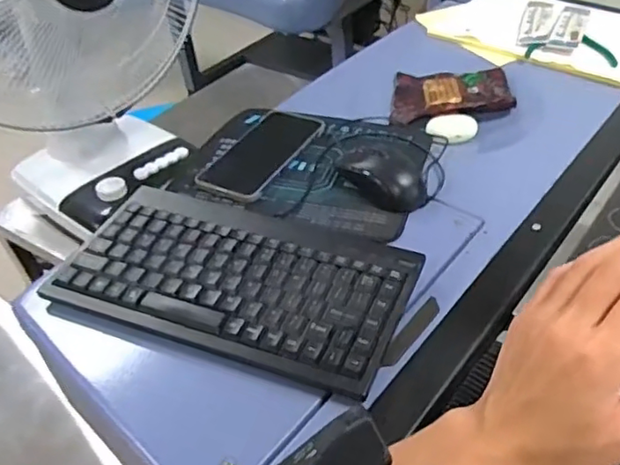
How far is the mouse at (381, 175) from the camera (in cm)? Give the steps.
Edges: (354, 149), (420, 207)
Physical size across the view ≈ 9.2 cm
Size in pixels = √((420 - 354)² + (207 - 149)²) = 88 px
Focal length ≈ 590 px
Distance from the camera = focal length · physical size / size in pixels = 590 · 9.2 / 88 = 61.7 cm
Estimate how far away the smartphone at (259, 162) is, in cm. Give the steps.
Edges: (222, 194), (311, 117)
Physical size across the view ≈ 13.2 cm
Size in pixels = √((311 - 222)² + (194 - 117)²) = 118 px
Distance from the camera = focal length · physical size / size in pixels = 590 · 13.2 / 118 = 66.0 cm
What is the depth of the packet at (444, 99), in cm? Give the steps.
Edges: (390, 105), (516, 99)
Physical size across the view ≈ 16.9 cm
Size in pixels = √((516 - 390)² + (105 - 99)²) = 126 px
Distance from the camera = focal length · physical size / size in pixels = 590 · 16.9 / 126 = 79.1 cm
